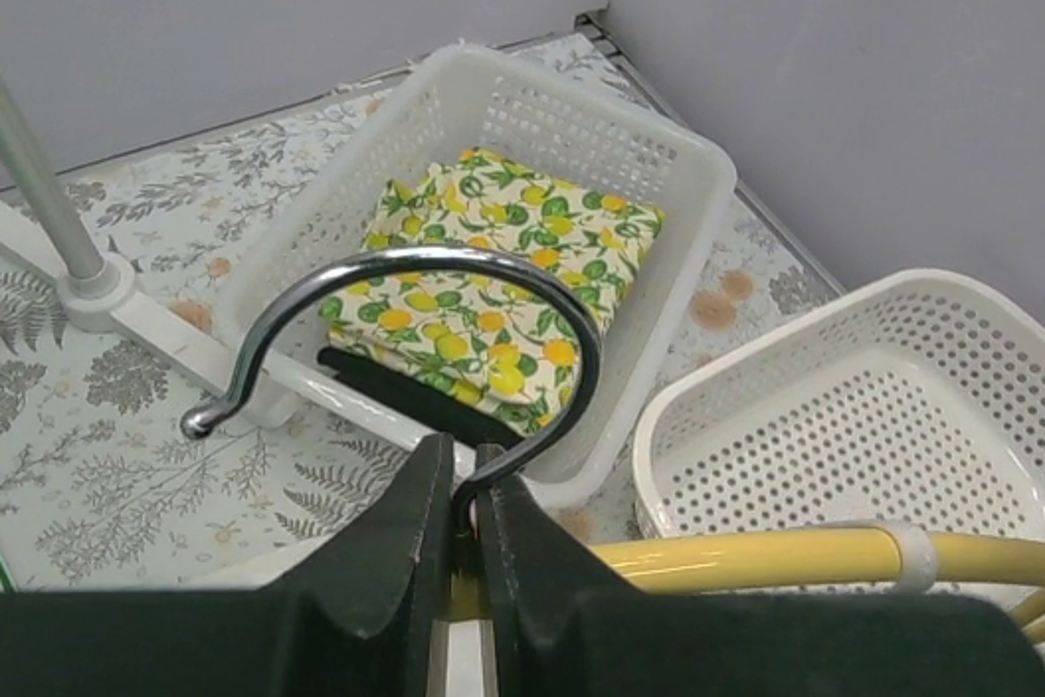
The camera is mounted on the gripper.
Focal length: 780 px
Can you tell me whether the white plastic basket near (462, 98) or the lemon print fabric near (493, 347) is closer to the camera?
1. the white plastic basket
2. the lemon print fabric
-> 2. the lemon print fabric
